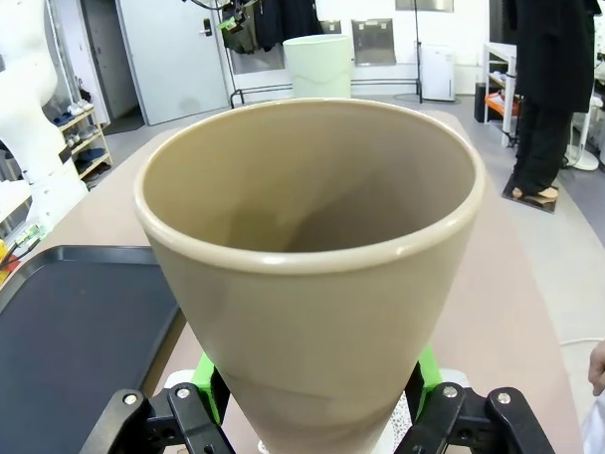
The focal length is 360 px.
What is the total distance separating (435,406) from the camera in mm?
86

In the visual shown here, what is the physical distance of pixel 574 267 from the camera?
1351 mm

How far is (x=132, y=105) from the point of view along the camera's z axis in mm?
4843

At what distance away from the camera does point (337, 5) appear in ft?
10.387

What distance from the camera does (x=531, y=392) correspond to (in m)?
0.178

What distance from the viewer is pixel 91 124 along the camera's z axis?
2.965m

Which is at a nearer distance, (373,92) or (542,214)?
(542,214)

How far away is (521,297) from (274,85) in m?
3.936

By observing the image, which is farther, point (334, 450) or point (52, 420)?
point (52, 420)

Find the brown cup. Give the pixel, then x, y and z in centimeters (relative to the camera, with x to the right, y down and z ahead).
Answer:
[309,278], at (0.1, 0.8, 5.3)

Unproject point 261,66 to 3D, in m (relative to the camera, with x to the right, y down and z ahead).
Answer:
(-0.455, -1.755, 3.671)

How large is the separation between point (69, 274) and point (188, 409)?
0.345 metres

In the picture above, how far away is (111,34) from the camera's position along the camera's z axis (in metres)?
4.136

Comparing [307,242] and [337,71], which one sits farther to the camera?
[337,71]

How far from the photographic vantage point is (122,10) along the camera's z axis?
10.608 ft

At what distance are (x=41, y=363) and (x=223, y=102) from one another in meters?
4.061

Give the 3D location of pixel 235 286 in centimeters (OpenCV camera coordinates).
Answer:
(-1.1, 0.9, 5.7)

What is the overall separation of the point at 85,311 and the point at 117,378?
0.328 ft
